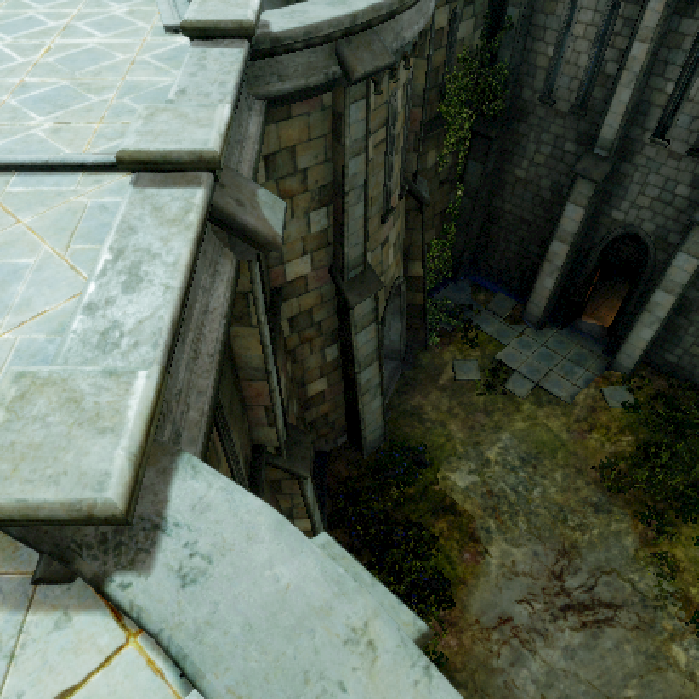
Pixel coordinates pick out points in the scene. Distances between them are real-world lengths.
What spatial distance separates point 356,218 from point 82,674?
9.27 metres

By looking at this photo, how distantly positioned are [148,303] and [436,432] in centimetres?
1285

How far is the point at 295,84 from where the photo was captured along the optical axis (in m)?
8.26

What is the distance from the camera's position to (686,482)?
45.2ft

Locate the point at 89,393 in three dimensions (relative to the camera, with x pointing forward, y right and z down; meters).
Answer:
(3.04, -1.47, 0.26)

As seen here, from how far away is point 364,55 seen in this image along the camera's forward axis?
848cm

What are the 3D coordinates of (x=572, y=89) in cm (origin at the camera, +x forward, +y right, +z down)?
(1514, 586, -675)

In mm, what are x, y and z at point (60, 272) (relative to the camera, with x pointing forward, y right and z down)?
(4391, -2305, -588)

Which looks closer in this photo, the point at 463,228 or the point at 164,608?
the point at 164,608

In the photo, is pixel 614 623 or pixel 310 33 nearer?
pixel 310 33

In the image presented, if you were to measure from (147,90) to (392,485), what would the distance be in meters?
10.8

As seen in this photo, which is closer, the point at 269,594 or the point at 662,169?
the point at 269,594

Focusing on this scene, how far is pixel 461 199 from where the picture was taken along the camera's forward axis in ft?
60.2

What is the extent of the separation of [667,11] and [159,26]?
36.6 feet

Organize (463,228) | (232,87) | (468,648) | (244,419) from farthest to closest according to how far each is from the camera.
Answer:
1. (463,228)
2. (468,648)
3. (244,419)
4. (232,87)

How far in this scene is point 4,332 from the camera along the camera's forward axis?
3.93 metres

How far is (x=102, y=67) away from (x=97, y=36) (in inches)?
42.9

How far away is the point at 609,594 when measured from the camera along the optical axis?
1234cm

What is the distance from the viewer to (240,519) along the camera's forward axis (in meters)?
2.78

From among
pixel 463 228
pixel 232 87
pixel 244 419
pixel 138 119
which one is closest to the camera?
pixel 138 119

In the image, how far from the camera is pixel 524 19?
14834mm

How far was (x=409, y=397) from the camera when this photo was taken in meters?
16.9

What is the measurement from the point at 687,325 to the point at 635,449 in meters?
3.94
